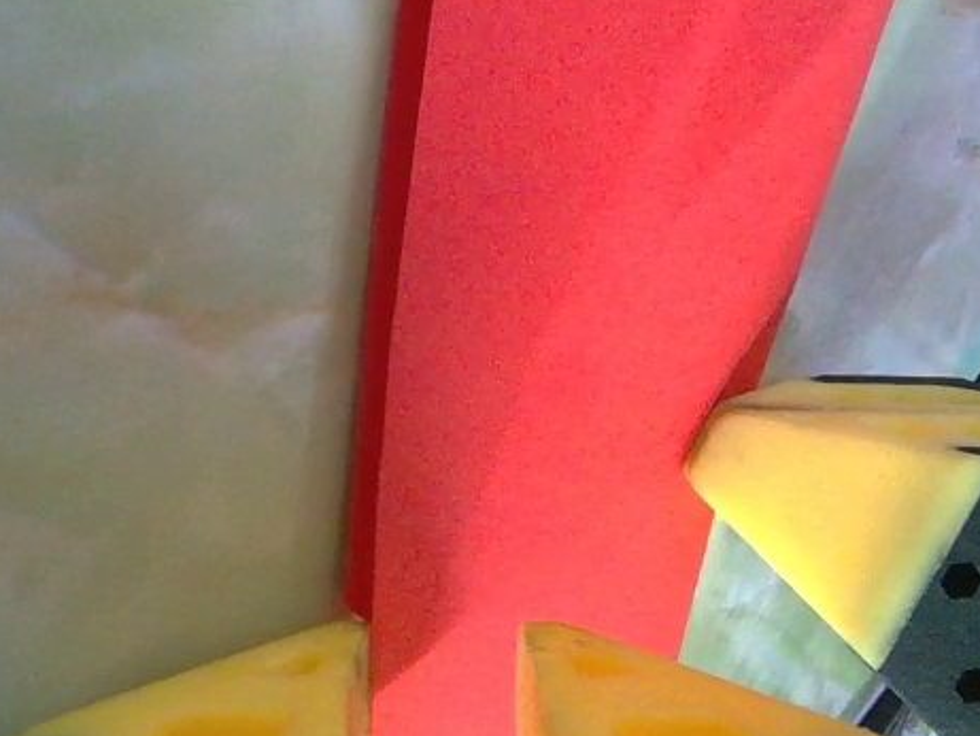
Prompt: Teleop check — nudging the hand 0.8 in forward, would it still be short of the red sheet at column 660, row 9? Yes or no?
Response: Yes

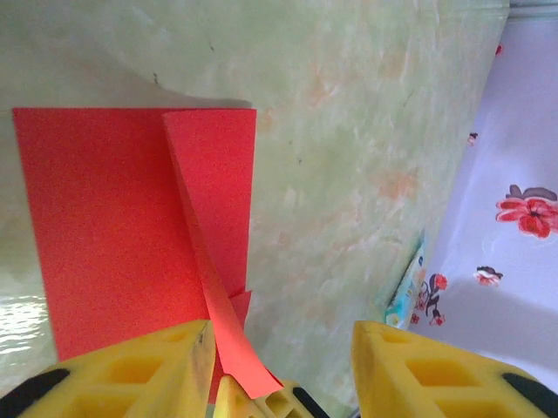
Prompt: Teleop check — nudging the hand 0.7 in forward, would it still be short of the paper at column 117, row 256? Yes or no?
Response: Yes

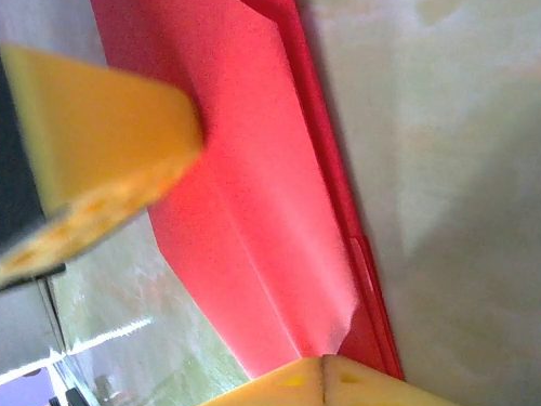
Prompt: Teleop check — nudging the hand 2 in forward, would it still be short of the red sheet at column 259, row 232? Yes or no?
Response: No

